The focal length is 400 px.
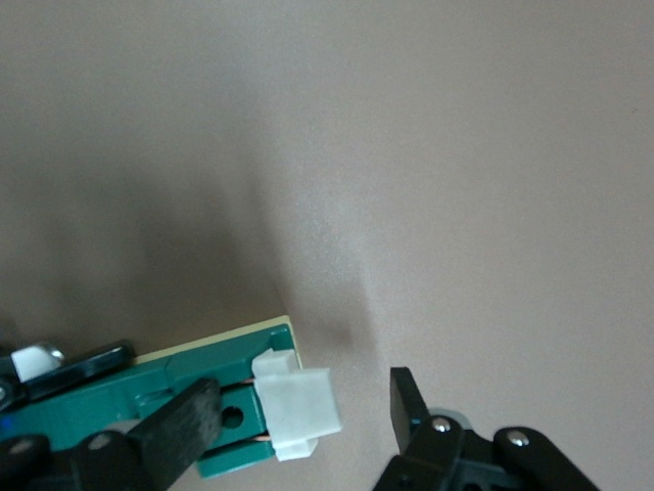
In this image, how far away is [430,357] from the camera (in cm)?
20.9

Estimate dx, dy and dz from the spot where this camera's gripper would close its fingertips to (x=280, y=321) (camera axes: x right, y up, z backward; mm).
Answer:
(-13, 24, -25)

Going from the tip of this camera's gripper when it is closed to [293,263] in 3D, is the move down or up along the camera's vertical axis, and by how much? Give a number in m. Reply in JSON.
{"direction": "up", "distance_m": 0.052}

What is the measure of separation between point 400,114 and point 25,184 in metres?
0.179

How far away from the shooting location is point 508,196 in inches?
8.40

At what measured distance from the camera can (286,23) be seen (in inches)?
7.52

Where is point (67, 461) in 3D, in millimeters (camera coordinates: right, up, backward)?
(-66, -54, -99)

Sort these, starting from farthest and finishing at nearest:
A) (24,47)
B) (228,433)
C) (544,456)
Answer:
(24,47), (228,433), (544,456)

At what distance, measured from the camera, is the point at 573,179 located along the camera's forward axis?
0.720ft

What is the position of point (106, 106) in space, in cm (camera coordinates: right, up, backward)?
(-10.2, 6.4, -17.9)

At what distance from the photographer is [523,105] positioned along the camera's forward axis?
21.3cm

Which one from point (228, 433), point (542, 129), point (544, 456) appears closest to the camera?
point (544, 456)

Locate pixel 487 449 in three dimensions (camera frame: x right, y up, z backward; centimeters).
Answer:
(4.4, -5.6, -10.8)

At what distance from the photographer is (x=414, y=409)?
124 mm

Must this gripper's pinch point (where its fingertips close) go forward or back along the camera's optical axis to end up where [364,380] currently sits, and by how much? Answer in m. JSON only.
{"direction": "forward", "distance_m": 0.040}

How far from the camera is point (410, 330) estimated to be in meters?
0.207

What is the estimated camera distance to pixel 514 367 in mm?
217

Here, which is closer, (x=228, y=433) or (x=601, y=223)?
(x=228, y=433)

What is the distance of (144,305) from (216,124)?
9.2cm

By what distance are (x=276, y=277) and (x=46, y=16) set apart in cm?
15.5

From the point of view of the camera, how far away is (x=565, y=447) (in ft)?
0.737

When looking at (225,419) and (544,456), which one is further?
(225,419)

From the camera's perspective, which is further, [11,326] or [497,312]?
[497,312]

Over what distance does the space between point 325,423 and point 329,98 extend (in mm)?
147

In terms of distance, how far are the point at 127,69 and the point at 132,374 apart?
13.6 cm

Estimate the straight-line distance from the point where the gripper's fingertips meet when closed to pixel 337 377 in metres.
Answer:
0.041

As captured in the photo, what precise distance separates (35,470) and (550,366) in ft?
0.765
